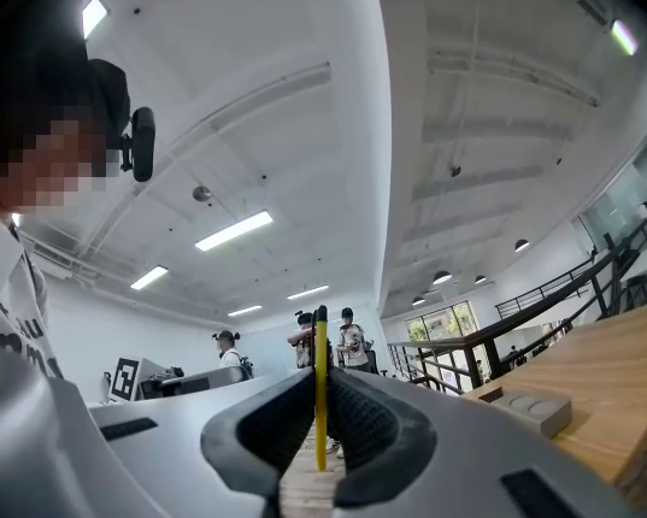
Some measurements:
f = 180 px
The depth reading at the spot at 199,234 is 3.29 m.
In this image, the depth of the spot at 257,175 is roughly 2.60 m.
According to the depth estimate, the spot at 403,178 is 1.28 m from the camera.
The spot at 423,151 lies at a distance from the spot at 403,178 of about 2.17 m.
